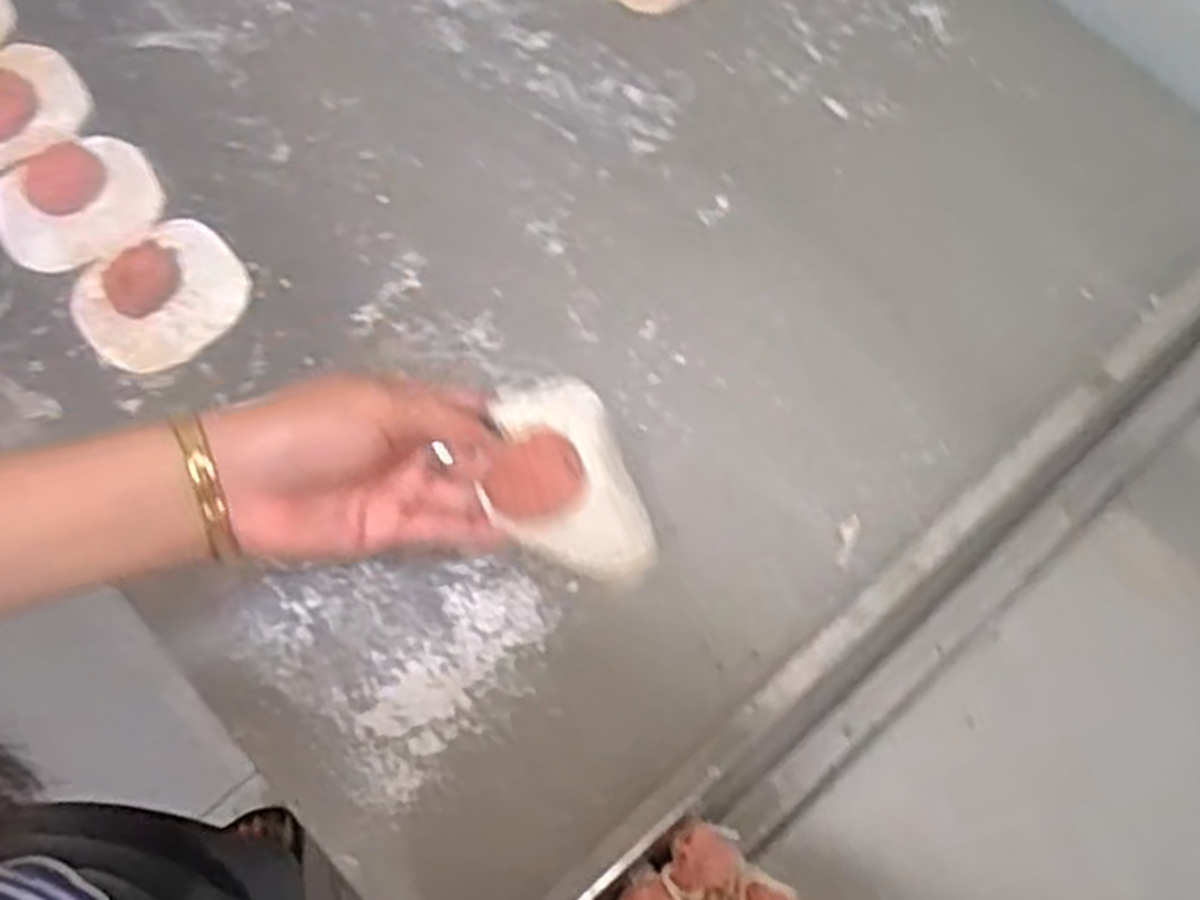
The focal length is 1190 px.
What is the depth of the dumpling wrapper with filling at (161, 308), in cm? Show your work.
Opposite edges: (89, 348), (238, 257)
Actual size: about 8.9 cm
Size in pixels = sqrt((238 - 89)^2 + (348 - 257)^2) = 175 px
Distance = focal length * actual size / size in pixels = 1190 * 8.9 / 175 = 60.5 cm
